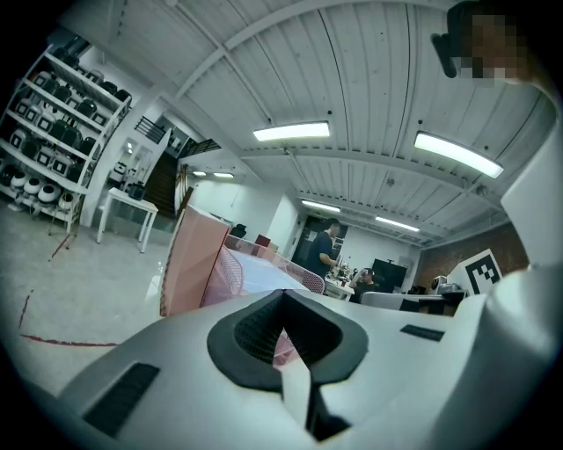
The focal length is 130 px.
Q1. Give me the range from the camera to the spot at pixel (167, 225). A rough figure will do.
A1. It's 3.47 metres away.

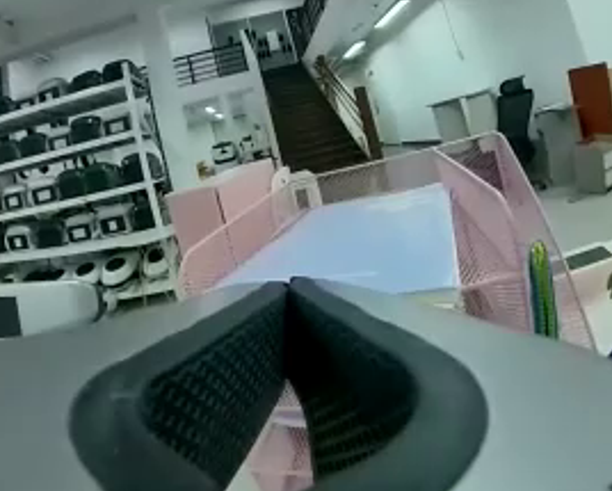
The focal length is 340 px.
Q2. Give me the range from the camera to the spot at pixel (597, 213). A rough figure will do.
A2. It's 2.19 metres away.

